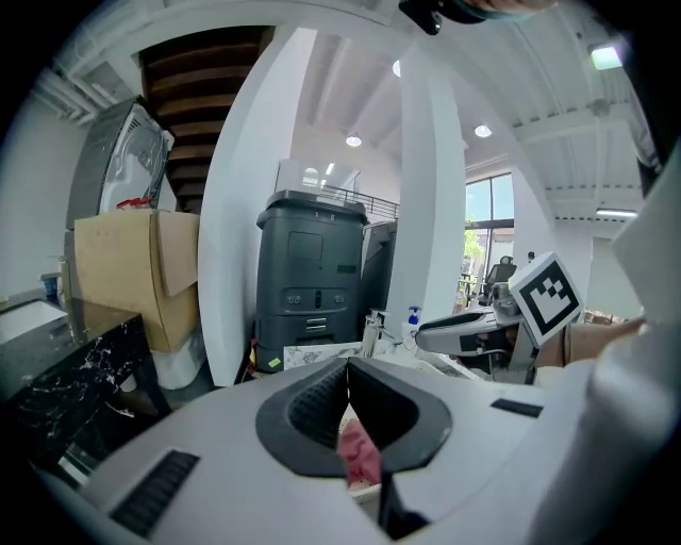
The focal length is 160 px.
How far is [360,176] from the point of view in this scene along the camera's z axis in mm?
4798

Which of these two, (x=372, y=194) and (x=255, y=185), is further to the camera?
(x=372, y=194)

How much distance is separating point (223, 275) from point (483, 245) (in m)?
6.190

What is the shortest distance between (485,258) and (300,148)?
6.575 metres

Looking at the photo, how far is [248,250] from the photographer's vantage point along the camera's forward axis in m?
0.910

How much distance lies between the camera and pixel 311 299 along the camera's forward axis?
75.4cm

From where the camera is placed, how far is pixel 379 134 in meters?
4.016

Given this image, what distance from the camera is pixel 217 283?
1.743ft

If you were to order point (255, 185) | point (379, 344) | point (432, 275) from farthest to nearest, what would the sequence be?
1. point (255, 185)
2. point (432, 275)
3. point (379, 344)

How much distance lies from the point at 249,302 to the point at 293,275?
0.524 metres

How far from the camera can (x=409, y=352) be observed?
468 millimetres

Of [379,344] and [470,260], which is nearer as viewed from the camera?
[379,344]

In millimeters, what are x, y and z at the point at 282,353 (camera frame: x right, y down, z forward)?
(-304, 389, 731)

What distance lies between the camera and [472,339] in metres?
0.147

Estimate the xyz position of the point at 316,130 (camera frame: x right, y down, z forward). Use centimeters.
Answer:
(-82.5, -449.3, 390.2)

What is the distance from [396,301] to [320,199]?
577mm

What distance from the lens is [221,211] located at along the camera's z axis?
1.633 feet

